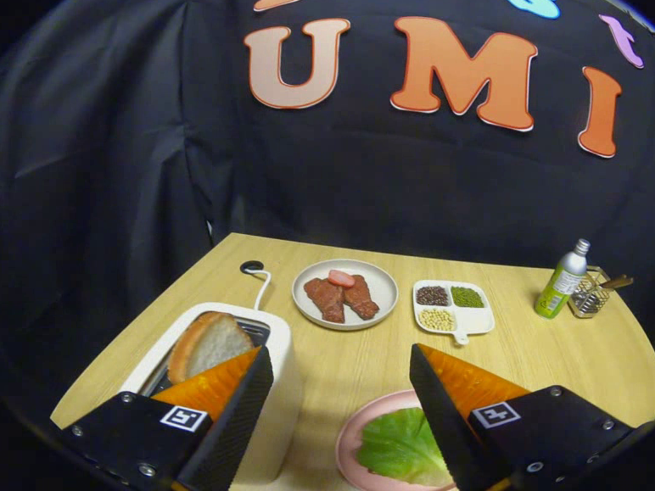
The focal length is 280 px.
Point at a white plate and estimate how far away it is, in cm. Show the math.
Location: (303, 298)
Edge pixels: (293, 294), (398, 294)
Apparent span = 398 - 293 = 105 px
Physical span: about 20.3 cm
Depth = focal length * physical span / apparent span = 280 * 20.3 / 105 = 54.1 cm
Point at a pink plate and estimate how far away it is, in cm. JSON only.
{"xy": [347, 437], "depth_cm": 24.8}
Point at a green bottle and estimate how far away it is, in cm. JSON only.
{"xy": [562, 282], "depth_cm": 41.4}
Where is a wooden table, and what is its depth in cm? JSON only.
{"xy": [555, 362], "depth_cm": 34.3}
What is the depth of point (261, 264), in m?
0.62
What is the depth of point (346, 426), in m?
0.26
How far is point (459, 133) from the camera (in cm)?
60.5
